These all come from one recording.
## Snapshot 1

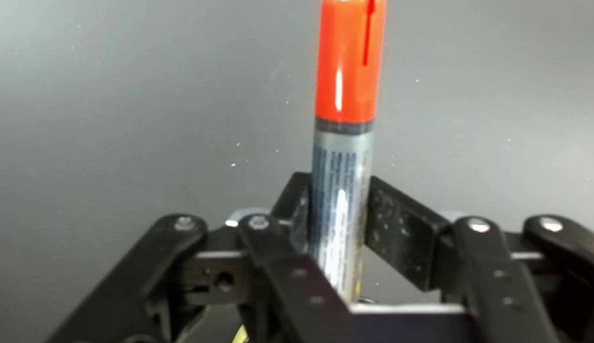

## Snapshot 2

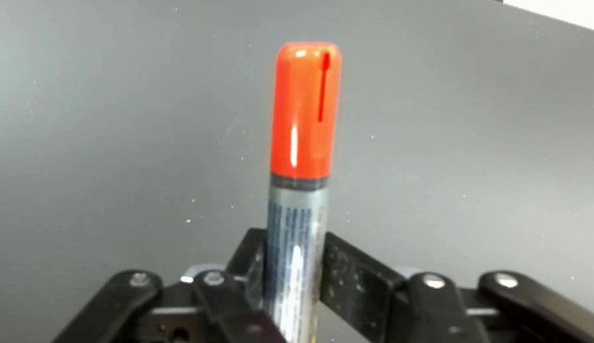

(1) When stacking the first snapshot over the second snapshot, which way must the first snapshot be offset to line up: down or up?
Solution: down
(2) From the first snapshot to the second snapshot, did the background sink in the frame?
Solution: yes
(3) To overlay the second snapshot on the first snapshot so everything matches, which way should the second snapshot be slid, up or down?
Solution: up
